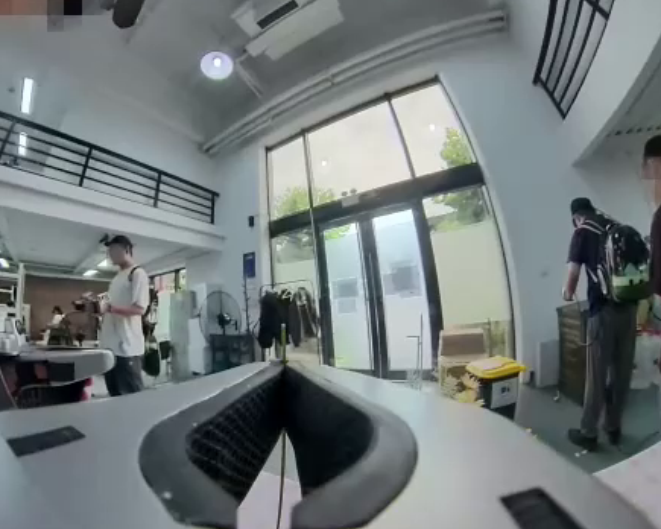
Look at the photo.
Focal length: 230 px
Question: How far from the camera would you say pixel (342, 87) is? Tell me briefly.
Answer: Relative to the camera, pixel (342, 87) sits at a depth of 327.4 centimeters.

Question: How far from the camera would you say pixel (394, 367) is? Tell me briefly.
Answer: Relative to the camera, pixel (394, 367) sits at a depth of 293.5 centimeters.

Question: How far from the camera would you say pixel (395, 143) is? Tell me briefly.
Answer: Relative to the camera, pixel (395, 143) sits at a depth of 319.8 centimeters.

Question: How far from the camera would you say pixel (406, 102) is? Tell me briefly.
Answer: Relative to the camera, pixel (406, 102) sits at a depth of 317.6 centimeters.

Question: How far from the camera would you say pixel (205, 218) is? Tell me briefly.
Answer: Relative to the camera, pixel (205, 218) sits at a depth of 399.3 centimeters.

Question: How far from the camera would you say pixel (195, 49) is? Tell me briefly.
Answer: Relative to the camera, pixel (195, 49) sits at a depth of 261.6 centimeters.

